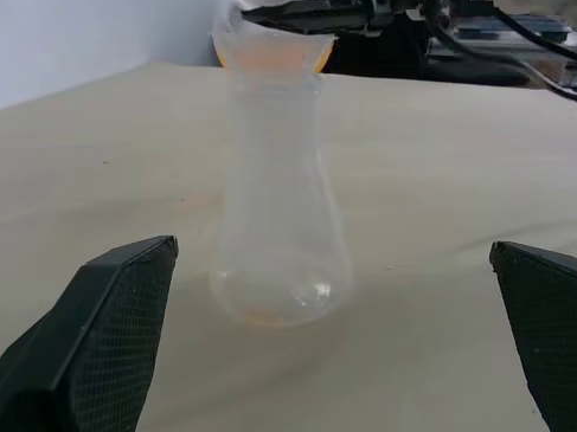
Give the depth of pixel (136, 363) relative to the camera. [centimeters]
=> ~7.8 centimeters
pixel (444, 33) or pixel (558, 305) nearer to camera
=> pixel (558, 305)
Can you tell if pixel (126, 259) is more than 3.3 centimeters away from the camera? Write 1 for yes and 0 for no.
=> 1
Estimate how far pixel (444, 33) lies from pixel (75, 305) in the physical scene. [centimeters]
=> ~27.8 centimeters
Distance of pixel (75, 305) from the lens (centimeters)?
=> ~6.7 centimeters
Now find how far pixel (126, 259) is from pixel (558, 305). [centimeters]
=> ~7.3 centimeters
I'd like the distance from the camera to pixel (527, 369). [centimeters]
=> ~8.5 centimeters
